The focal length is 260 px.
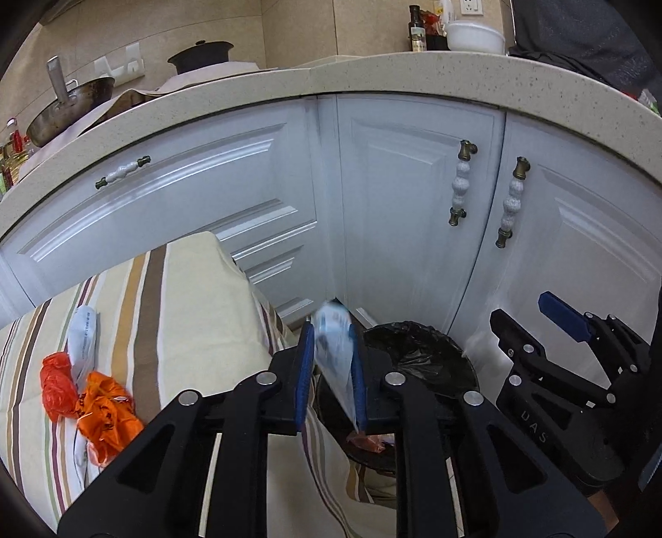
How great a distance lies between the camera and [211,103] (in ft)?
1.129

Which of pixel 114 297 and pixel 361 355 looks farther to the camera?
pixel 114 297

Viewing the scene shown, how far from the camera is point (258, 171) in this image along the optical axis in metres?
0.492

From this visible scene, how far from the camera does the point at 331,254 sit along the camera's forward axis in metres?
0.733

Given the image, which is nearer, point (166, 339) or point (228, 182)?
point (166, 339)

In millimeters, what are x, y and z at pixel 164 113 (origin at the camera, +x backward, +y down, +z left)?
(-303, -261, 284)

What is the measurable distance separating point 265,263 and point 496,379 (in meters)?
0.584

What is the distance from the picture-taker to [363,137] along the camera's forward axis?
1.402ft

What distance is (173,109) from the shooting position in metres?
0.309

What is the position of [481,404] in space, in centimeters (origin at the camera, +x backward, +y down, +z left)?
(-6.1, 4.2, -4.6)

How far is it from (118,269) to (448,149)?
0.502m

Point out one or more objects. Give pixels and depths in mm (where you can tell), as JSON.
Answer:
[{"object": "striped cloth", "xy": [181, 298], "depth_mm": 226}, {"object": "white wrapper", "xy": [84, 343]}, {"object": "white bowl", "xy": [475, 35]}, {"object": "speckled countertop", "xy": [372, 78], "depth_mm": 308}, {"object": "wok", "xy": [70, 108]}, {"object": "black-lined trash bin", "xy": [430, 355], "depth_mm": 451}]

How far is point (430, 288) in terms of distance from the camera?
17.61 inches

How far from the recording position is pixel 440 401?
0.069m

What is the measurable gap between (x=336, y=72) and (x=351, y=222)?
0.339m

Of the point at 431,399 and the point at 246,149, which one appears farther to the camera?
the point at 246,149

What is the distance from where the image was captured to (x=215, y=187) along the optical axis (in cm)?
45.5

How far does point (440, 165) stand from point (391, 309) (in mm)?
376
